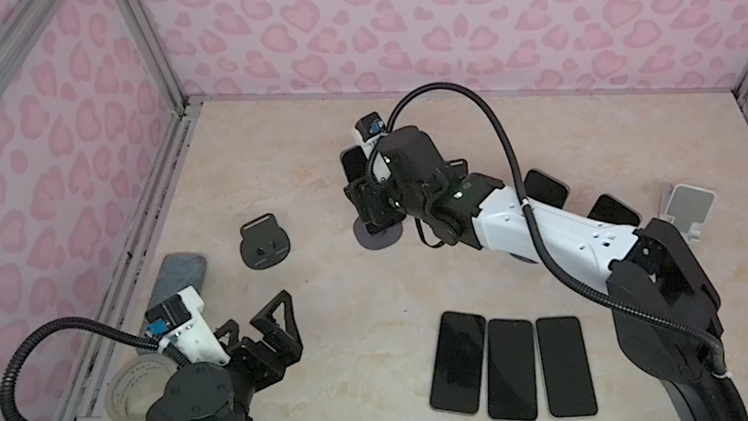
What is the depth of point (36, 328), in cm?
49.0
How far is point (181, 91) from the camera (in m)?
1.234
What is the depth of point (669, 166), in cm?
112.2
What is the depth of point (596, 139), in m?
1.162
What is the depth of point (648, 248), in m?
0.590
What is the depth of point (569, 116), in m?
1.204
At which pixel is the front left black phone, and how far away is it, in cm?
(513, 338), 89.5 cm
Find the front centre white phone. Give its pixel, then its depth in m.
(569, 387), 0.848 m
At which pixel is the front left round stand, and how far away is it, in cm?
(263, 245), 96.1 cm
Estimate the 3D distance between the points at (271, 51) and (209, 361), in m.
0.745
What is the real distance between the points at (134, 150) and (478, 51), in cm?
68.1
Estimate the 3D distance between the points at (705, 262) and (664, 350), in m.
0.519
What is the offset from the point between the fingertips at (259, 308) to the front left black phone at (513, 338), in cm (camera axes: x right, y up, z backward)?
33.5, -9.3, -17.0
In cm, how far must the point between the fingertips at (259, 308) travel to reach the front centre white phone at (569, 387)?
45.0
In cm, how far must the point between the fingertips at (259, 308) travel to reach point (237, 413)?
15.1
